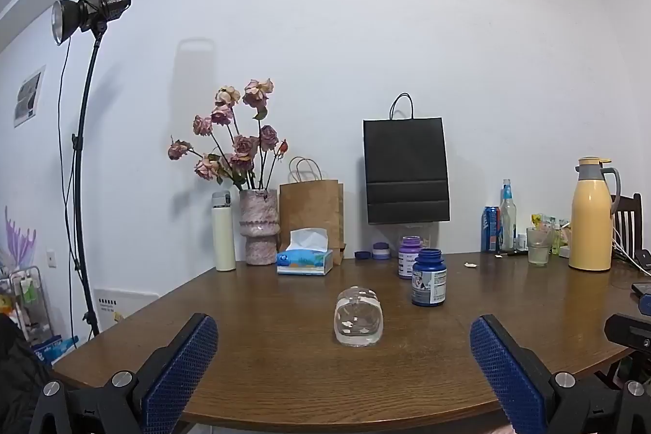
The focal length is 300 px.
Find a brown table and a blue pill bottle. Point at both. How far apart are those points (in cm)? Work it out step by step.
Brown table: at (267, 376), depth ≈ 30.4 cm
Blue pill bottle: at (428, 278), depth ≈ 50.5 cm
Offset in the image plane ≈ 24.9 cm
Depth offset = 50.5 - 30.4 = 20.1 cm
Distance = √(offset in the image plane² + depth offset²) = √(24.9² + 20.1²) = 32.0 cm
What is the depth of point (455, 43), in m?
0.969
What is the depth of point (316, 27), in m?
0.960
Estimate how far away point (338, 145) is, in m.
1.002
